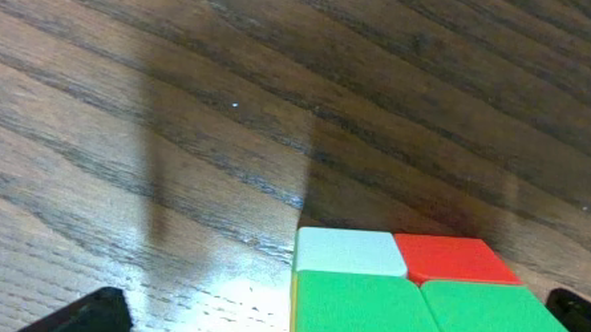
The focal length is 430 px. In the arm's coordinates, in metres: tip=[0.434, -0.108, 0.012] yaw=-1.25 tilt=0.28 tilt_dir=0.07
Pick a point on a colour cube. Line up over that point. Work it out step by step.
Colour cube: pixel (422, 324)
Spot straight below the gripper: (318, 272)
Gap right in the image ≈ 0.015 m
Gap up in the image ≈ 0.011 m (measured parallel to the ground, though from here the point appears below the landing spot)
Image right, in the arm's axes = (cos(yaw), sin(yaw)) = (cos(-1.25), sin(-1.25)) = (0.315, -0.949)
Image up, in the arm's axes = (-sin(yaw), cos(yaw)) = (0.949, 0.315)
Move = gap right × image right + gap up × image up = 0.015 × (0.315, -0.949) + 0.011 × (0.949, 0.315) = (0.015, -0.011) m
New position = tip + move = (0.434, -0.108) + (0.015, -0.011) = (0.449, -0.119) m
Distance to move = √(0.015² + (-0.011)²) = 0.019 m
Lined up already (within 0.02 m)? 0.019 < 0.02, so yes
